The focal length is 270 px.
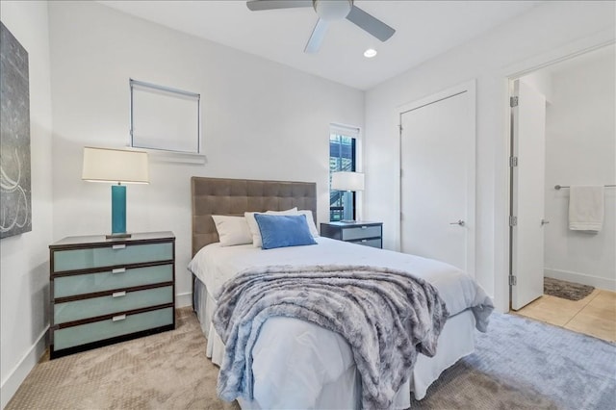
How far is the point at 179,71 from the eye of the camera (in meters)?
2.79

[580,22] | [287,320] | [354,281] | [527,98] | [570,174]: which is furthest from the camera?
[570,174]

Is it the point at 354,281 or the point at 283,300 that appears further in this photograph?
the point at 354,281

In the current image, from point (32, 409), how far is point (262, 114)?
120 inches

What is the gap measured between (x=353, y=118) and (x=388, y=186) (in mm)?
1205

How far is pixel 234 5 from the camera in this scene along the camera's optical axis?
240 cm

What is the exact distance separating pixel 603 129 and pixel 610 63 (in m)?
0.82

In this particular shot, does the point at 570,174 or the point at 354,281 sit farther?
the point at 570,174

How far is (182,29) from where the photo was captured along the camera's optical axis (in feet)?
9.04

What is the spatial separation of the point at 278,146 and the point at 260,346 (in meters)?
2.73

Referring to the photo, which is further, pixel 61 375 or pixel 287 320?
pixel 61 375

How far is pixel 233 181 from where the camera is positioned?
9.84 feet

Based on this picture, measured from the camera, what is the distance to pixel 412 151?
3.57 m

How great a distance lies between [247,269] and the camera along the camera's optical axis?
1624mm

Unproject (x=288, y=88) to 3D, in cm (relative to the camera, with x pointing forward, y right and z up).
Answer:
(352, -26, 155)

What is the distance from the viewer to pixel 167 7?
2441 mm

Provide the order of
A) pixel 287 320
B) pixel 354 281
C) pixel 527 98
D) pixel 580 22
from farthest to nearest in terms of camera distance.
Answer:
pixel 527 98 → pixel 580 22 → pixel 354 281 → pixel 287 320

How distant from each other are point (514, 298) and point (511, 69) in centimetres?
227

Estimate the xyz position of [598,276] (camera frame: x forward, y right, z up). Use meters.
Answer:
(3.37, 3.68, -0.91)

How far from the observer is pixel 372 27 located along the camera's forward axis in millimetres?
2111

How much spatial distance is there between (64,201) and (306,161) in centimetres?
258

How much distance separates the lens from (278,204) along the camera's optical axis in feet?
10.8

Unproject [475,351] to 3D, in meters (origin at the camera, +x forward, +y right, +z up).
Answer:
(1.97, 1.25, -1.09)
